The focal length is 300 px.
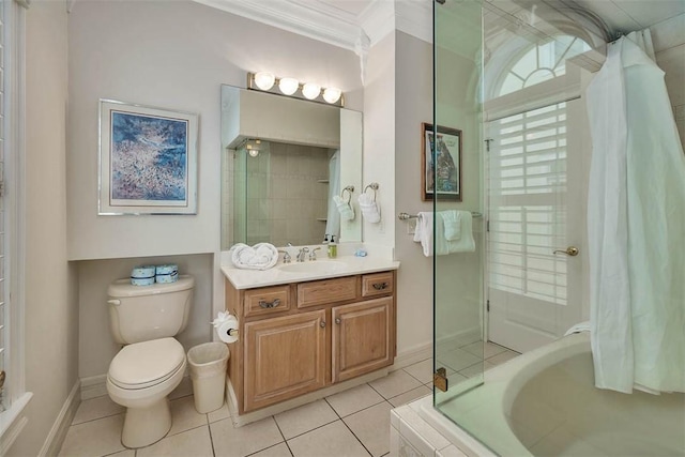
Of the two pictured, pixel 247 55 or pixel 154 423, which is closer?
pixel 154 423

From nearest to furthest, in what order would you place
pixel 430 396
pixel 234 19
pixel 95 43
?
pixel 430 396 < pixel 95 43 < pixel 234 19

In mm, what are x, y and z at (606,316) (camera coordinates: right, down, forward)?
(1067, 355, 1211)

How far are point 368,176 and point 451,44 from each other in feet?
3.97

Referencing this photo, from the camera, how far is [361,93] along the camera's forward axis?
258 cm

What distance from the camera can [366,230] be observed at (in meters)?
2.54

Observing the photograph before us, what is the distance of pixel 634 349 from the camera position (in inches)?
46.6

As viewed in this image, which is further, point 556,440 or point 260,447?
point 260,447

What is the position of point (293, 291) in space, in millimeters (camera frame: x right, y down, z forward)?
(-279, 362, 1715)

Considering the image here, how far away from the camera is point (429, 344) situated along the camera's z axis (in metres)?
2.49

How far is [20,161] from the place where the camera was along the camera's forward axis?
1092mm

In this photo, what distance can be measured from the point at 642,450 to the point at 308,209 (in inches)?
83.6

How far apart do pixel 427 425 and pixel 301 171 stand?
1.83 m

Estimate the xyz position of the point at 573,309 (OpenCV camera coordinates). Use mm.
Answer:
(1416, 499, 1838)

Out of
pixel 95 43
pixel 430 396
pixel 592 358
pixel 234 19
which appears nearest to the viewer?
pixel 430 396

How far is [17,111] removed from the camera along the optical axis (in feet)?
3.51

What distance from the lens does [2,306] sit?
1010mm

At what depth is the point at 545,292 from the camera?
2008 mm

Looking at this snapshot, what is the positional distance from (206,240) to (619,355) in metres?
2.20

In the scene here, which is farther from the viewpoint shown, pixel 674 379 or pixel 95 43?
pixel 95 43

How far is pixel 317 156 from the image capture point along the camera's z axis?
7.80 ft

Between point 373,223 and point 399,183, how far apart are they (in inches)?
15.2

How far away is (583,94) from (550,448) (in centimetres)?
177
